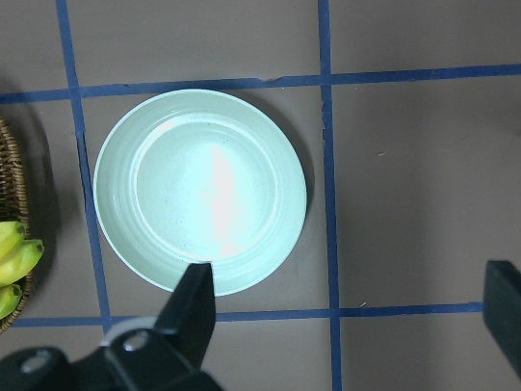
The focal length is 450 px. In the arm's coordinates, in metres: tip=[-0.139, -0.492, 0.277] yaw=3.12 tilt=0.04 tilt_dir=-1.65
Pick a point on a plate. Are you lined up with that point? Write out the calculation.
Plate: at (199, 182)
Where the gripper would land: (333, 155)
Gap right in the image ≈ -0.130 m
Gap up in the image ≈ -0.024 m
Image right, in the arm's axes = (cos(yaw), sin(yaw)) = (cos(3.12), sin(3.12)) = (-1.000, 0.022)
Image up, in the arm's axes = (-sin(yaw), cos(yaw)) = (-0.022, -1.000)
Move = gap right * image right + gap up * image up = -0.130 * (-1.000, 0.022) + (-0.024) * (-0.022, -1.000) = (0.131, 0.021) m
Goal = tip + move = (-0.139, -0.492) + (0.131, 0.021) = (-0.008, -0.471) m
Length of the move = sqrt(0.131^2 + 0.021^2) = 0.133 m
Lined up (within 0.02 m)? 0.133 >= 0.02, so no
